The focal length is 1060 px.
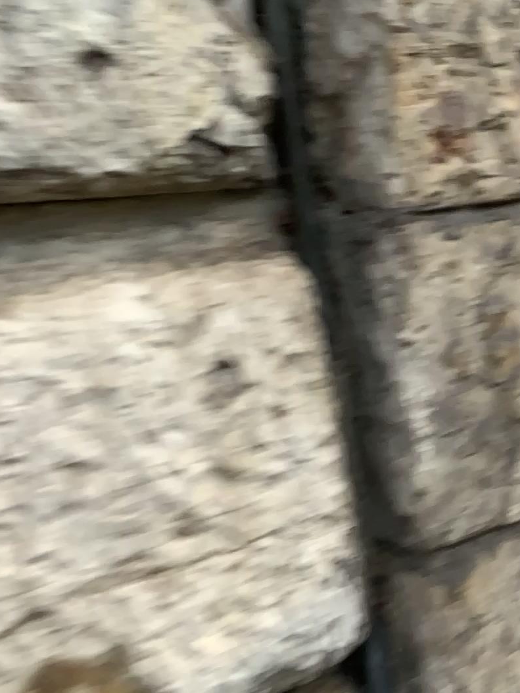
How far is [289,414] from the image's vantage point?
91 cm

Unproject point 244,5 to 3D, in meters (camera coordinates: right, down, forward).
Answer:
(-0.01, -0.31, 0.94)

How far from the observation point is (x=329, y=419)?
0.94 meters

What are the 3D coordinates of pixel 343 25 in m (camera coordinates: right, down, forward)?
(0.07, -0.27, 0.88)

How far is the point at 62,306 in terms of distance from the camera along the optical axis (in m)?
0.82

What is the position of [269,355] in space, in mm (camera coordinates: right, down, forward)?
(9, 7, 897)

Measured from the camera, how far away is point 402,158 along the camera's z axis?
35.2 inches

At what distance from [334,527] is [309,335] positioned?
17 cm

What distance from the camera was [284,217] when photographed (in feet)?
3.17

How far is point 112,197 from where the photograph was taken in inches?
35.6

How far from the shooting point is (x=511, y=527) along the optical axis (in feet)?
3.27

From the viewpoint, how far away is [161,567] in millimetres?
851

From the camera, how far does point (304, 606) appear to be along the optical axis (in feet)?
3.03
